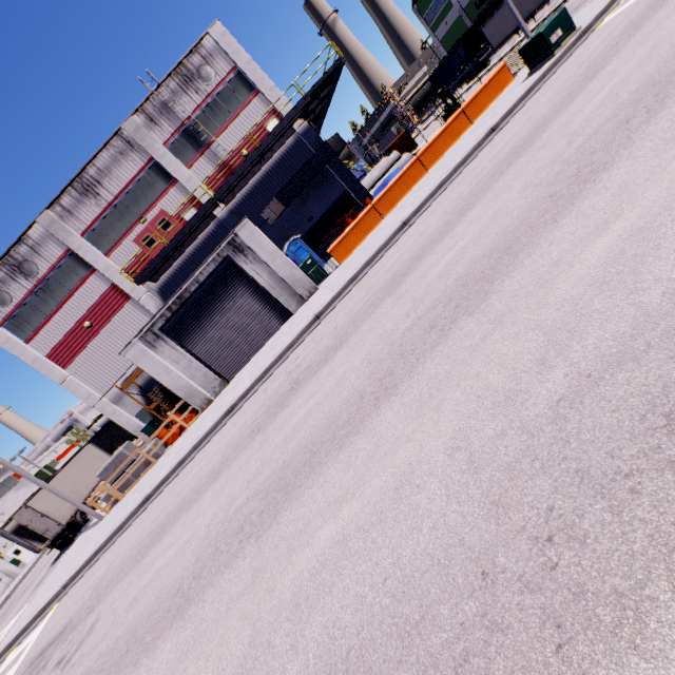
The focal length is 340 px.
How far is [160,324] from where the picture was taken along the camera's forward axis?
16.6 meters

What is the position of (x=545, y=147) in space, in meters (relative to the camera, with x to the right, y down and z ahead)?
(4.97, -4.54, 8.05)

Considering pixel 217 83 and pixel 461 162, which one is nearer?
pixel 461 162

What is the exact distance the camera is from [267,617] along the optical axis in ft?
13.3

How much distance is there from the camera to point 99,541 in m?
14.2

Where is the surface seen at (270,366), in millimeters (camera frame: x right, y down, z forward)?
(-2656, 1150, 13383)

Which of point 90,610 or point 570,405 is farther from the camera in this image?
point 90,610

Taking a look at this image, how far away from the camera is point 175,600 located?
6.11 metres

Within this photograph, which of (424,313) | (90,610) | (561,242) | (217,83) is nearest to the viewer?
(561,242)

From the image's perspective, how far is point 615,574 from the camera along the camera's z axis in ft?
6.82

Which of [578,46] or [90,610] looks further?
[578,46]

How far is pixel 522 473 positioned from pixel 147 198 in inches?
1038

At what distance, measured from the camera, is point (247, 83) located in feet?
73.0

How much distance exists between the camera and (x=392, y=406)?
5.21 meters

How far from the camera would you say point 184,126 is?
22.0 m

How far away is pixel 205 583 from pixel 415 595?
4514mm

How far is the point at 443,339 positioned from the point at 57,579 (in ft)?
68.4

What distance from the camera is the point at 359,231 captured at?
57.1 feet

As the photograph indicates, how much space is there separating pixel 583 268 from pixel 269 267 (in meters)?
14.5

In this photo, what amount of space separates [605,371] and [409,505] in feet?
7.55

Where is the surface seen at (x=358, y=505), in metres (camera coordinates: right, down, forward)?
(0.26, 2.11, 4.24)

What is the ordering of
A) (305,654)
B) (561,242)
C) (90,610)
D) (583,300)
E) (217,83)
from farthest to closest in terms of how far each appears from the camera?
(217,83), (90,610), (561,242), (583,300), (305,654)

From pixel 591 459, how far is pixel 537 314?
208 cm
